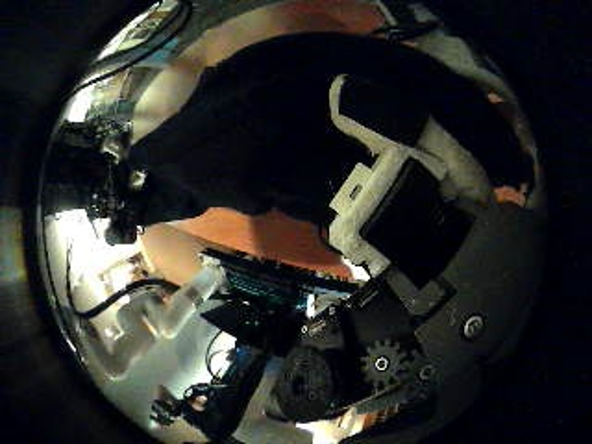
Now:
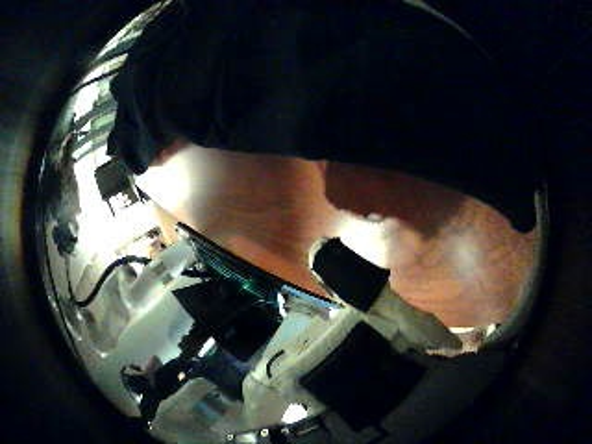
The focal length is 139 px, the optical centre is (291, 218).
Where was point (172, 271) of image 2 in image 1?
[204, 294]
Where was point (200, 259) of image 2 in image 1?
[227, 284]
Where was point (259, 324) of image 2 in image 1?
[287, 330]
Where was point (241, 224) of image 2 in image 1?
[316, 248]
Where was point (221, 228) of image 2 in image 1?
[297, 252]
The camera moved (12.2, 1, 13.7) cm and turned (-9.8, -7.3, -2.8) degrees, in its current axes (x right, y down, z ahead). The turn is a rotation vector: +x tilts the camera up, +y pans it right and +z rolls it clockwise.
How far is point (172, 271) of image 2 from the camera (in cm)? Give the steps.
In image 1: (204, 294)
Lens distortion: too large to triangulate
Depth ≈ 34.7 cm
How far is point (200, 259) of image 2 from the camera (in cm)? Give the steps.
In image 1: (227, 284)
Lens distortion: too large to triangulate
Depth ≈ 43.8 cm
